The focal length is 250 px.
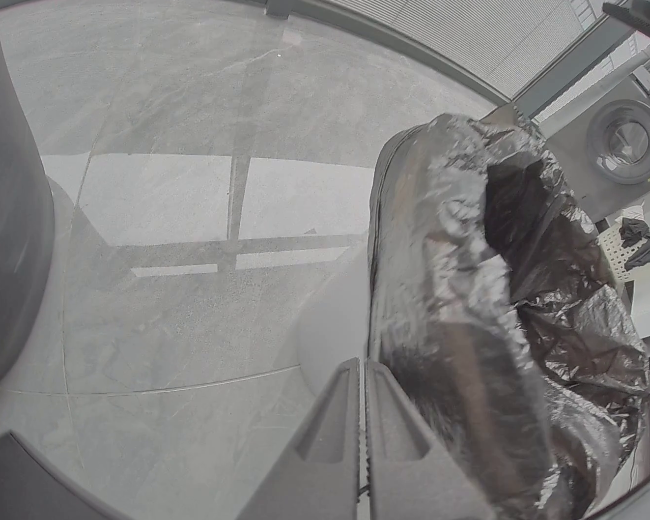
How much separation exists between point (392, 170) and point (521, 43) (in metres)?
1.505

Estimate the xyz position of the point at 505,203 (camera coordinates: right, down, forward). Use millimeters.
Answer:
(127, -37, 149)

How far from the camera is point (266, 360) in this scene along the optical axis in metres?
0.266

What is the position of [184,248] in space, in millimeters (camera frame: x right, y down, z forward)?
(-159, -9, 273)

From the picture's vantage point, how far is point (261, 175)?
342 millimetres

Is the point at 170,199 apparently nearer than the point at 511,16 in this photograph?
Yes

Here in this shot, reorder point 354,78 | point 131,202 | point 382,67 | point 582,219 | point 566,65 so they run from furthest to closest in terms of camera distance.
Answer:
point 566,65, point 382,67, point 354,78, point 131,202, point 582,219

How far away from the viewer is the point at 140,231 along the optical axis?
0.847ft

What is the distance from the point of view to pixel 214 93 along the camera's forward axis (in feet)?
1.189

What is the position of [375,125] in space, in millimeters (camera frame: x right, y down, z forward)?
(103, -286, 490)

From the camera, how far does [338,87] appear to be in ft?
1.627

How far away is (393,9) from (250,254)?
101.2cm

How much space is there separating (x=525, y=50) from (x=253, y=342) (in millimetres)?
1655

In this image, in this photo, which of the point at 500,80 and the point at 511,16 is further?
the point at 500,80

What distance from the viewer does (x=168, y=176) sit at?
29.1 centimetres

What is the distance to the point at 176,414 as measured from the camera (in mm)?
213

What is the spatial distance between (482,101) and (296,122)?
3.657 feet

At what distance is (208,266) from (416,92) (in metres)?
0.765

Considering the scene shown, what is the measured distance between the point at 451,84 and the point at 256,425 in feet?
4.150

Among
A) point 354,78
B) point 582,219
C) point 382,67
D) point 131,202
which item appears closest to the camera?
point 582,219

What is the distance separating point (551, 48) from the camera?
738 millimetres

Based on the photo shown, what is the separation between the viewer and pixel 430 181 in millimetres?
76

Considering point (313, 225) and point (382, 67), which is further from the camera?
point (382, 67)
